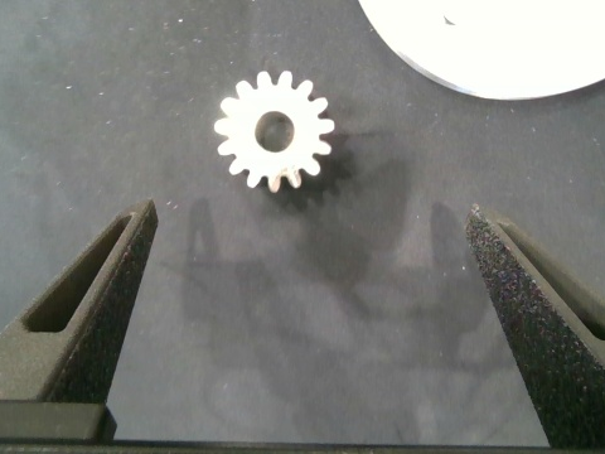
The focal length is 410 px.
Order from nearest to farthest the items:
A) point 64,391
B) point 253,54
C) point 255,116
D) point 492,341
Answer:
point 64,391 < point 255,116 < point 253,54 < point 492,341

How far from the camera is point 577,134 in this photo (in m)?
0.171

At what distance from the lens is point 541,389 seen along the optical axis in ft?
0.300

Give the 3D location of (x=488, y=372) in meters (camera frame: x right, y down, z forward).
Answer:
(0.082, 0.065, 0.187)

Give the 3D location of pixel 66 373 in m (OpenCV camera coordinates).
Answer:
(-0.041, 0.025, 0.068)

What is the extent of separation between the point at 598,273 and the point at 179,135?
18.7 centimetres

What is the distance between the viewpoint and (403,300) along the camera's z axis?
7.14 inches

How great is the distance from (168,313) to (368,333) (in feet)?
0.296

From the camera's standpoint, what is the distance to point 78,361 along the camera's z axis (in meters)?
0.072

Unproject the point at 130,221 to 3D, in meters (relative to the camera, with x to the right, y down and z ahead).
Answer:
(-0.046, -0.002, 0.107)

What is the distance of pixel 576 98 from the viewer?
16.9cm

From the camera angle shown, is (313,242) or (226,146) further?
(313,242)

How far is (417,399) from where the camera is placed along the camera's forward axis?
0.617 ft

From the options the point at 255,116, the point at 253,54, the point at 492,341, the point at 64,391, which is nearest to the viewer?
the point at 64,391

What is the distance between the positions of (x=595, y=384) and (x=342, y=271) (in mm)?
109

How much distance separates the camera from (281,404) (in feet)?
0.618

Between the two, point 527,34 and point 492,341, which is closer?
point 527,34

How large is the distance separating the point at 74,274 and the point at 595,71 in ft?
0.623

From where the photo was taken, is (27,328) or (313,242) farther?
(313,242)

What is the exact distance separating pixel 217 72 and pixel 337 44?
0.049m

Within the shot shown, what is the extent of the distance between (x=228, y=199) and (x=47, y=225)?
0.271 ft

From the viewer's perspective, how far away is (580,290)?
0.307ft

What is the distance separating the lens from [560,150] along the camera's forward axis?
17.2cm
